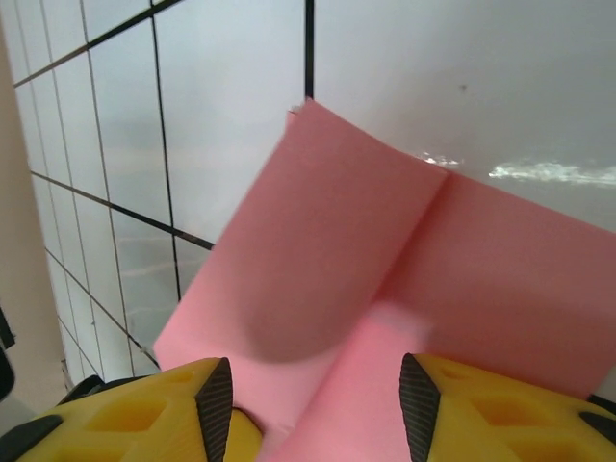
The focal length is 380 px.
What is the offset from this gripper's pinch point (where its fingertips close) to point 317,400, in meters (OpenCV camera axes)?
(0.001, 0.021, 0.032)

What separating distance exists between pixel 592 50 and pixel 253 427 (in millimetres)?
128

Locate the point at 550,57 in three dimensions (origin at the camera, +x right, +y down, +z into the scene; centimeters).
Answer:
(4.2, -3.1, 6.5)

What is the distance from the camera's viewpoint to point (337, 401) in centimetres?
12.1

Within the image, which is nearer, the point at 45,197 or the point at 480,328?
the point at 480,328

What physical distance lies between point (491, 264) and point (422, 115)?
0.04 meters

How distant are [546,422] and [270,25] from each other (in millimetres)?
118

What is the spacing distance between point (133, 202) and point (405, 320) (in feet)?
0.61

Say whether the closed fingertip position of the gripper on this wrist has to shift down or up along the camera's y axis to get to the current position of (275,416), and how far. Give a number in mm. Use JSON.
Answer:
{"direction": "down", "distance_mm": 22}

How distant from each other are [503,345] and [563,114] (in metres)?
0.05

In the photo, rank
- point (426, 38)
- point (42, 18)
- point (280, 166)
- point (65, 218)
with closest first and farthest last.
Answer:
1. point (426, 38)
2. point (280, 166)
3. point (42, 18)
4. point (65, 218)

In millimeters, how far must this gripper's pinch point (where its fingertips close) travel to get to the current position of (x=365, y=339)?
22

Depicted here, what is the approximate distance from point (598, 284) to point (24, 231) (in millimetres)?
620

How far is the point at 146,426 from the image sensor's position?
0.07 m

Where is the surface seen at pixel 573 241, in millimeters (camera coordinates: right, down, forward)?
(48, 1, 68)

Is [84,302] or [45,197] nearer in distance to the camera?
[84,302]

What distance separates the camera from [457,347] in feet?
0.29

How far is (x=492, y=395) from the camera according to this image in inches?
2.73

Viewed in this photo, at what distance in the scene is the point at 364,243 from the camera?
9.1 centimetres

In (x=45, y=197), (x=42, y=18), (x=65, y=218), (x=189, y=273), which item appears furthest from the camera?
(x=45, y=197)

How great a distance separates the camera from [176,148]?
173 mm

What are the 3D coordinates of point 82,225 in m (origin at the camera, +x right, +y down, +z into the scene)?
(-0.197, -0.008, 0.330)

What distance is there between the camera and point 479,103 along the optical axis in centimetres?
7.5

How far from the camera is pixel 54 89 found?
31.5cm

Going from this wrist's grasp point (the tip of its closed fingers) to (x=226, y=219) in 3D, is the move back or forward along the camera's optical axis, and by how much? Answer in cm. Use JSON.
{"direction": "forward", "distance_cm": 5.8}

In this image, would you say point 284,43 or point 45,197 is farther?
point 45,197

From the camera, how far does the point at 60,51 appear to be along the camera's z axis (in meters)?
0.28
